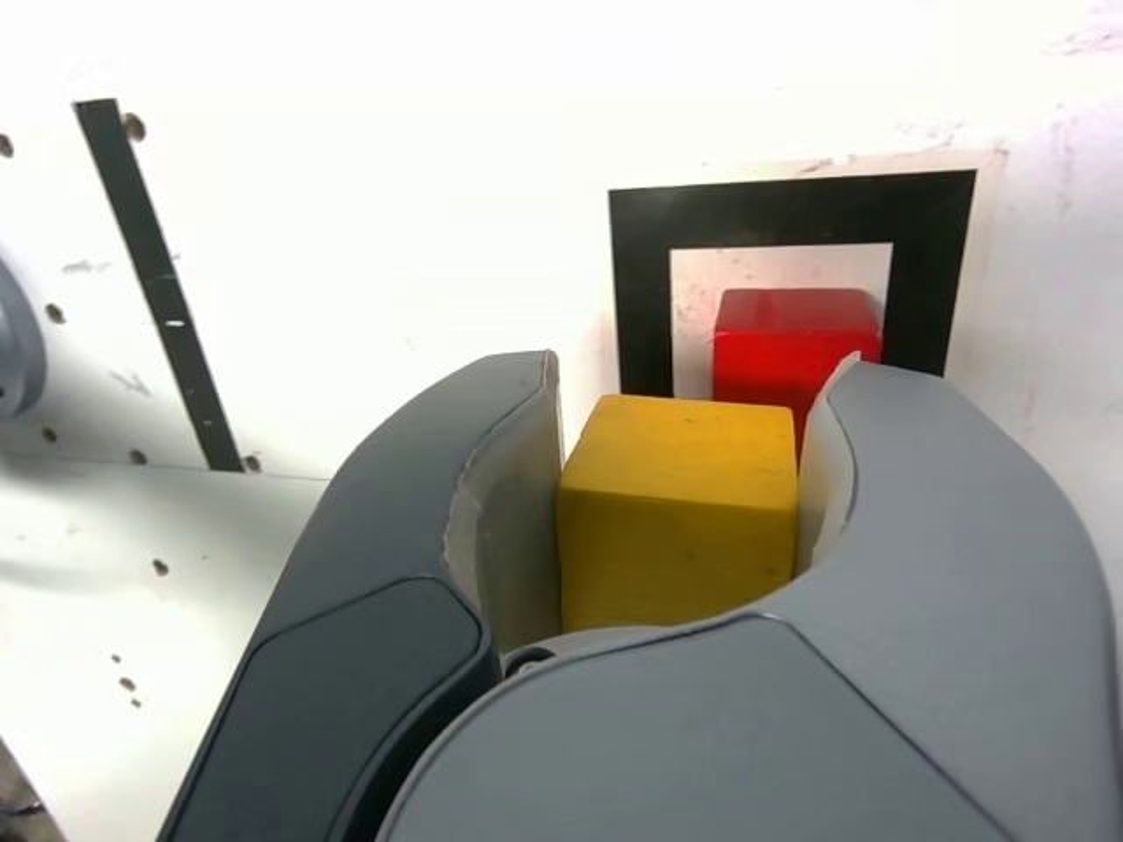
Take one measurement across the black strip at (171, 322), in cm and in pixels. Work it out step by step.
Actual size ≈ 14.9 cm
Edge pixels: (94, 101), (224, 471)
Apparent size = √((224 − 94)² + (471 − 101)²) = 392 px
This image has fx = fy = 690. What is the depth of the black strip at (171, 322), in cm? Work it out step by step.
Distance = focal length × actual size ÷ apparent size = 690 × 14.9 ÷ 392 = 26.2 cm
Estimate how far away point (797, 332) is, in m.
0.169
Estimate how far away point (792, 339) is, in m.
0.169
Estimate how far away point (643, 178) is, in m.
0.198
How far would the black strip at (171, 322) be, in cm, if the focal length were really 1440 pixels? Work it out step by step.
Distance = focal length × actual size ÷ apparent size = 1440 × 14.9 ÷ 392 = 54.7 cm
